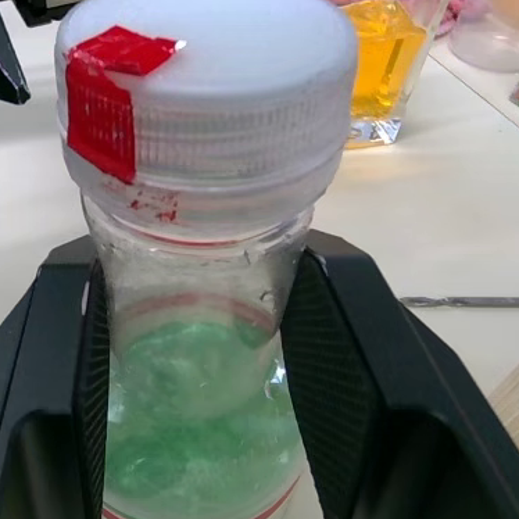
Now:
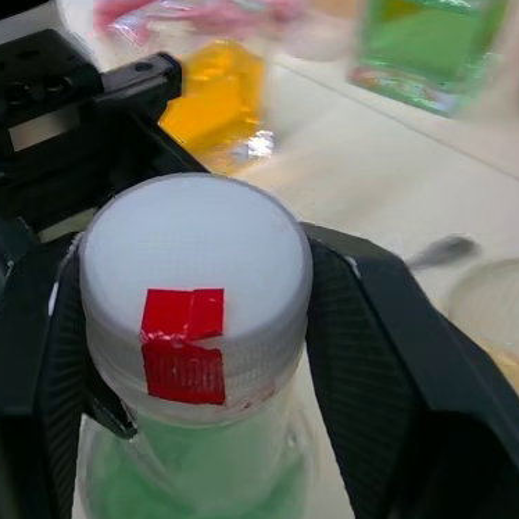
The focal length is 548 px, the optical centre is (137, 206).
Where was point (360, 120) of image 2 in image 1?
[508, 141]
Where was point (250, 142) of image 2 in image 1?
[376, 123]
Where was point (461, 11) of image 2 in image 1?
out of view
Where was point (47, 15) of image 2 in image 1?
out of view
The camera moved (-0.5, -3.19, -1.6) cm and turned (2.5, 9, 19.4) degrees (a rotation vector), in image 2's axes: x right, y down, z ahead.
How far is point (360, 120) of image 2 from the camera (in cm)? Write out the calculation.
Match in image 1: (508, 141)
Lens distortion: too large to triangulate
Estimated depth ≈ 41.6 cm
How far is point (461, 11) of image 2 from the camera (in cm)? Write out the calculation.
Match in image 1: out of view, so can't triangulate
Estimated depth ≈ 36.2 cm
